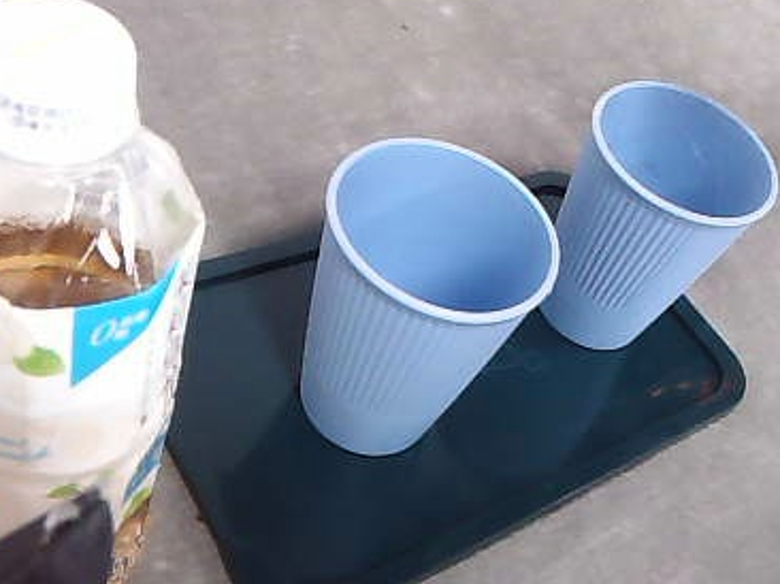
Query: To keep the blue cup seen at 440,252 from colliding with the cap seen at 45,60, which sideways direction in the image should it not be moved, left or right?
Result: left
Query: Cutting a taut straight cable from the camera to each object, which object, the blue cup or the cap seen at 45,60, gets the longer cable?
Result: the blue cup
Query: Which is more likely to get stuck when fed through a small hole, the cap seen at 45,60 or the blue cup?
Result: the blue cup
Query: If the cap seen at 45,60 tows the blue cup behind it, which way is the pair heading in the image, left or right?
Result: left
Query: Scanned at equal distance, which of the cap seen at 45,60 or the blue cup would fill fewer pixels of a time-of-flight sensor's image?
Result: the cap
Query: Does `assert z(the blue cup) >= z(the cap seen at 45,60)` pass, with z the distance along the camera's optical axis?
Result: yes
